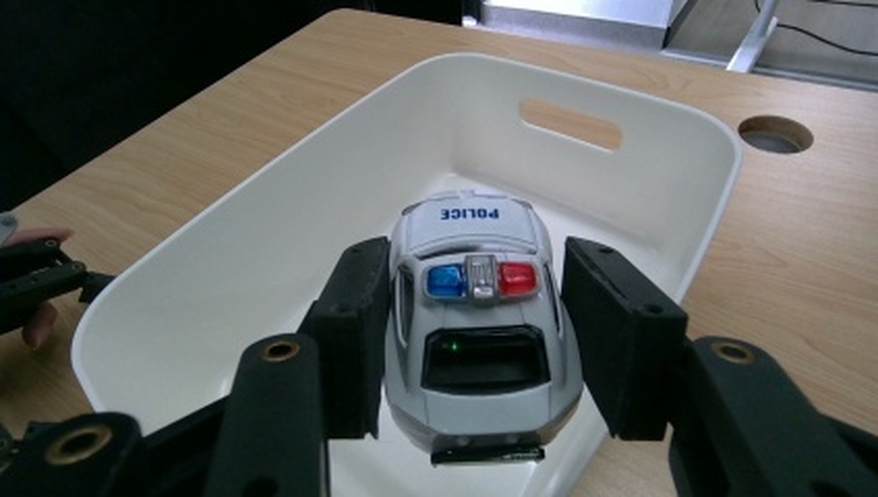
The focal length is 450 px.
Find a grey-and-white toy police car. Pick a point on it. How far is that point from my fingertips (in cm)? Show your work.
Where the fingertips would meet: at (473, 282), depth ~ 11.2 cm
Grey-and-white toy police car: at (483, 373), depth ~ 7.8 cm
Forward = object depth - fingertip depth = 7.8 - 11.2 = -3.4 cm
Right of the fingertips ~ -0.1 cm
Down from the fingertips ~ 1.3 cm
Total distance = sqrt(forward**2 + right**2 + down**2) = sqrt((-3.4)**2 + (-0.1)**2 + 1.3**2) = 3.6 cm
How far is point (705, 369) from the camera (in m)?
0.06
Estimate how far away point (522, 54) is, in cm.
47.4
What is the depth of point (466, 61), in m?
0.30
